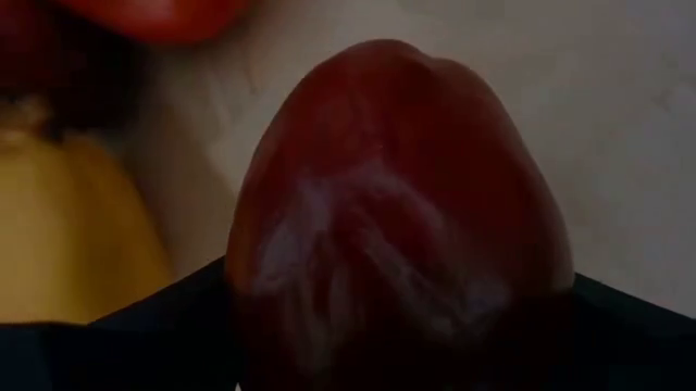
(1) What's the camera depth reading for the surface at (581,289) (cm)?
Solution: 7.3
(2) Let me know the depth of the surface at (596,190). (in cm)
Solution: 11.5
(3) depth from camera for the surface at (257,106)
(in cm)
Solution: 13.7
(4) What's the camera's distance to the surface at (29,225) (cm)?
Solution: 9.2
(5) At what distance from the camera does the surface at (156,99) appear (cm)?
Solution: 14.7
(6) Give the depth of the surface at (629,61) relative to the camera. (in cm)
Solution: 10.9
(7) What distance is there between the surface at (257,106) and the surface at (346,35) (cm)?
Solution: 4.3
